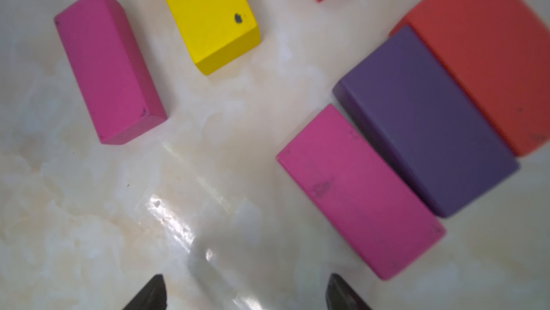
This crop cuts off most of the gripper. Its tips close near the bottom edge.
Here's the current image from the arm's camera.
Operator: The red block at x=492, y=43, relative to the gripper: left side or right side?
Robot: Right
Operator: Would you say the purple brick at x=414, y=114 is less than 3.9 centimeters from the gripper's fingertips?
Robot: Nope
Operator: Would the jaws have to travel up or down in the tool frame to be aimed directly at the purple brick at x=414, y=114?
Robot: Up
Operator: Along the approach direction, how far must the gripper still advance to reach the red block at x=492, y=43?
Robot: 2.3 centimeters
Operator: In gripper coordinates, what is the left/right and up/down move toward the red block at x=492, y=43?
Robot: 8.3 centimeters to the right and 8.8 centimeters up
